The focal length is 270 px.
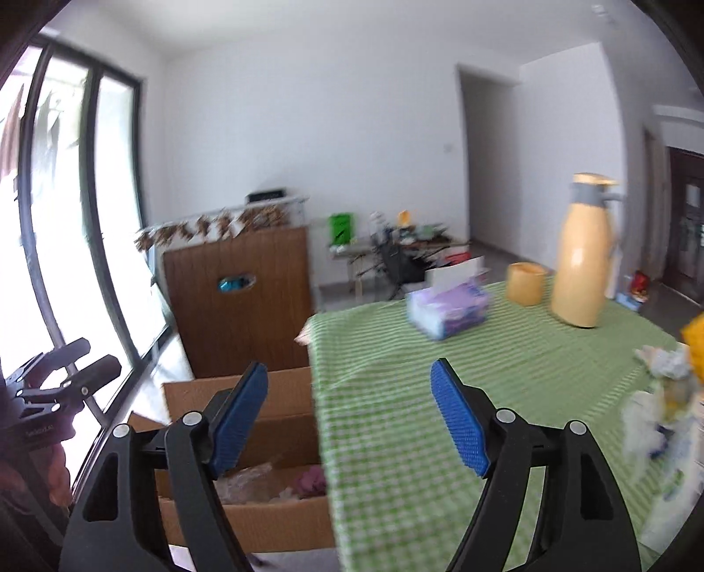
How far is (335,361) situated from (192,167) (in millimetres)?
2455

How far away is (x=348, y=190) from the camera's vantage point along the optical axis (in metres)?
2.367

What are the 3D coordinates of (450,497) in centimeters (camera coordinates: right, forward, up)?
(9.5, 18.9, -19.5)

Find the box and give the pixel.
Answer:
[264, 519]

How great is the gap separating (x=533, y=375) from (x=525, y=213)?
3446mm

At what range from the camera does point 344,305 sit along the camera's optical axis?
234.9 centimetres

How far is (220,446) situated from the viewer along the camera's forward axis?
0.213 ft

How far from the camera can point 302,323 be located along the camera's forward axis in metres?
0.680

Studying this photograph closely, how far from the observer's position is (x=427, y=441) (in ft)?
0.849

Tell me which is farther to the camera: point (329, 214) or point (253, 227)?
point (329, 214)

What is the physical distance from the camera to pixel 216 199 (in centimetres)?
215.5

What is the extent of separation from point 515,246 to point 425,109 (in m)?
2.183

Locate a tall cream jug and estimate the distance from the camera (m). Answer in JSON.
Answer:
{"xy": [581, 264], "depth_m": 0.386}

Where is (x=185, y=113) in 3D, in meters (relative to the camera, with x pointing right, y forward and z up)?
(-1.532, 1.775, 1.655)

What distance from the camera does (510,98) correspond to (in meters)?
2.435

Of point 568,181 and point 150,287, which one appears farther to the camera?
point 568,181

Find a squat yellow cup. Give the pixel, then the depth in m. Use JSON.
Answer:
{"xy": [526, 284], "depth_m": 0.523}

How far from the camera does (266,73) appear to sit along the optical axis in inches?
70.94

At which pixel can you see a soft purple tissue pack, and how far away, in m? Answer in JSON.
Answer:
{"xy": [449, 308], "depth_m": 0.443}

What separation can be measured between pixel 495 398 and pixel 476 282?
0.251 meters

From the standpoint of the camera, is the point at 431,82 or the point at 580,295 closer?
the point at 580,295
